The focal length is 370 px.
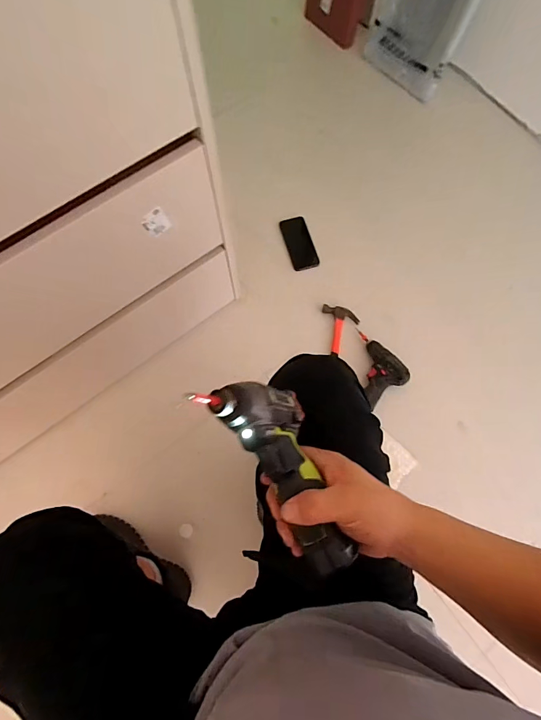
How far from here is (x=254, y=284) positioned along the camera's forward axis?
3.631 ft

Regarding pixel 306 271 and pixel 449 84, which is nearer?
pixel 306 271

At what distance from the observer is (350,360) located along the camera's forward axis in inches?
39.98

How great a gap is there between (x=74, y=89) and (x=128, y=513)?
2.885ft

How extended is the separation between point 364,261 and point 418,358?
31.9cm

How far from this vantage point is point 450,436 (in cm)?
100.9

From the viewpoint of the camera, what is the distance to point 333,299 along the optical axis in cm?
108.7

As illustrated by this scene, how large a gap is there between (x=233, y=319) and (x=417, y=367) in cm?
54.1

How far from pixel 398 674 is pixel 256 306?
0.897 meters

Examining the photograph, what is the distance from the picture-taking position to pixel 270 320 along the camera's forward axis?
1069 millimetres

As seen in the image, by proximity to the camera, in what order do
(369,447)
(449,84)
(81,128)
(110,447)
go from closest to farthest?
(369,447), (81,128), (110,447), (449,84)

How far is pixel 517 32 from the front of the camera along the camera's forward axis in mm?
1090

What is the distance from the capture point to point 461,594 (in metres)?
0.353

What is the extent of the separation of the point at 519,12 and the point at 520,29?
45 millimetres

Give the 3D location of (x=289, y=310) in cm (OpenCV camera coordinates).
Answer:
(5.7, -14.5, 108.3)

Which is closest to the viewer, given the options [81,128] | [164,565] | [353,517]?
[353,517]

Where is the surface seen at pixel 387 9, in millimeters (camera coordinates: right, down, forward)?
(443, -1332, 1408)

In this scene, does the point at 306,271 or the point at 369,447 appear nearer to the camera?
the point at 369,447

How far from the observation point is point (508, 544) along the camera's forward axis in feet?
1.154

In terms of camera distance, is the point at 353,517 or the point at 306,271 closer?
the point at 353,517

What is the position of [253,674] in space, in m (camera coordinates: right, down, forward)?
(-0.017, 0.317, 0.373)

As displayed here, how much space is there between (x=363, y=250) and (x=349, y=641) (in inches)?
37.90

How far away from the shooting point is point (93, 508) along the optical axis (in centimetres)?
92.1
